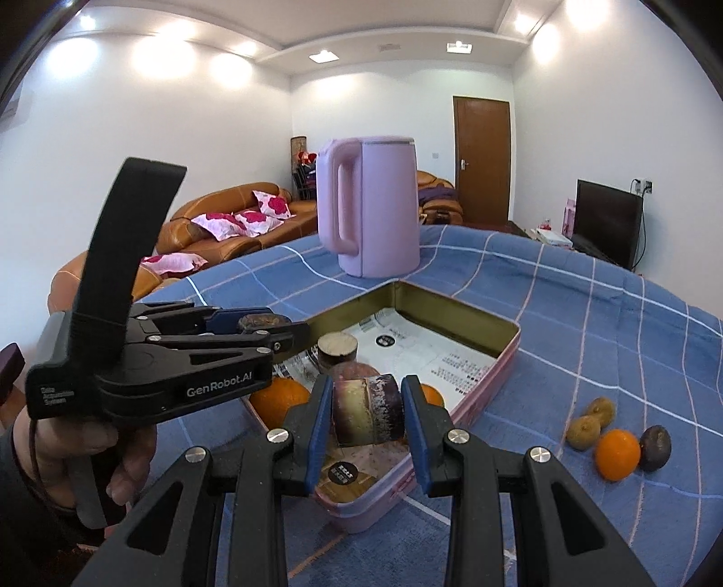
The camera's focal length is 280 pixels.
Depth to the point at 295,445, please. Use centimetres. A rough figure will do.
About 7cm.
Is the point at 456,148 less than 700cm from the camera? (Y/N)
Y.
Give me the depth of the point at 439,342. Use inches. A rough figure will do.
It's about 11in away.
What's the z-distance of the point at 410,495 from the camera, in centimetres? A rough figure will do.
Roughly 14cm.
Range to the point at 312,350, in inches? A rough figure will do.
The camera is 10in from the point at 312,350.
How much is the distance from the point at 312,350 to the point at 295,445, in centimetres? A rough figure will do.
It comes to 18cm.
